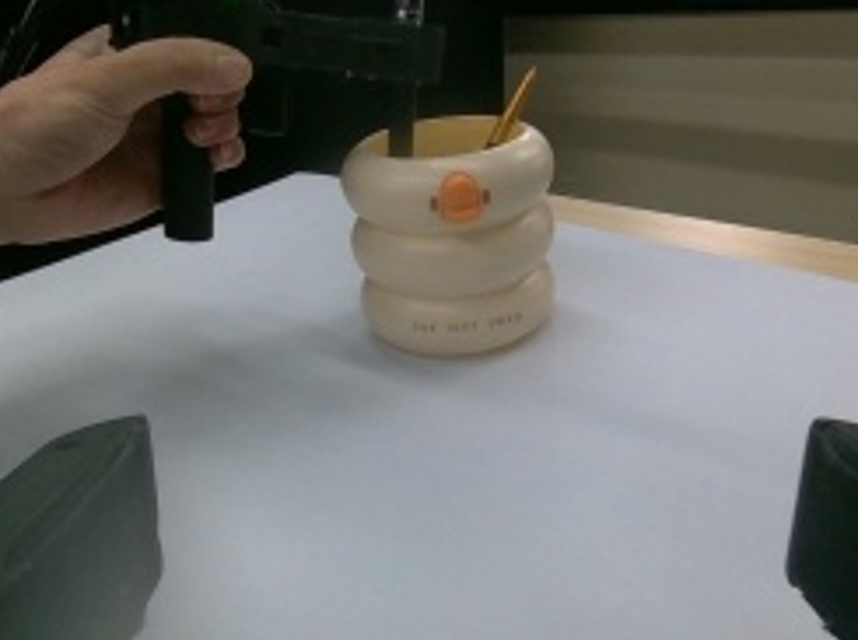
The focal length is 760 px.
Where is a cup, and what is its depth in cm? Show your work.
Location: (453, 229)
Endpoints: (353, 238), (552, 233)
Size in pixels = √((552 − 353)² + (238 − 233)²) = 199 px
True size ≈ 9.6 cm
Distance from the camera = focal length × true size / size in pixels = 760 × 9.6 / 199 = 36.7 cm
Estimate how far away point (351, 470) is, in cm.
31.3
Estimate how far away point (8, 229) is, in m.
0.332
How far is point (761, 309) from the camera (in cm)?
38.6
